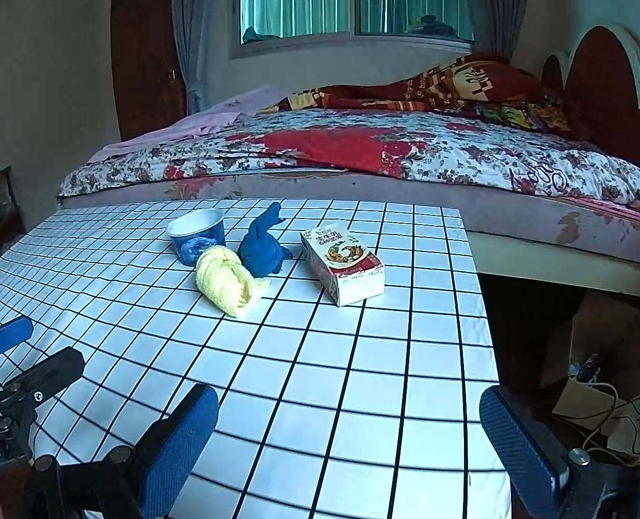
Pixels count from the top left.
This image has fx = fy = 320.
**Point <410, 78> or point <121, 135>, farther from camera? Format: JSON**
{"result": "point <121, 135>"}

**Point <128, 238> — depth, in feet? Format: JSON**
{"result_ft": 1.7}

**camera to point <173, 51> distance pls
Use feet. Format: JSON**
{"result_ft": 5.8}

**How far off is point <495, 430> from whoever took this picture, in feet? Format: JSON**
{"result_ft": 0.3}

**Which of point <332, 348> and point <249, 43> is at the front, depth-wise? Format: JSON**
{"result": "point <332, 348>"}

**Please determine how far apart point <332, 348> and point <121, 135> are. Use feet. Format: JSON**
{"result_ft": 9.6}

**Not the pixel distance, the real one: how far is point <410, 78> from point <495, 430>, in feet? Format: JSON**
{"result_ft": 6.1}

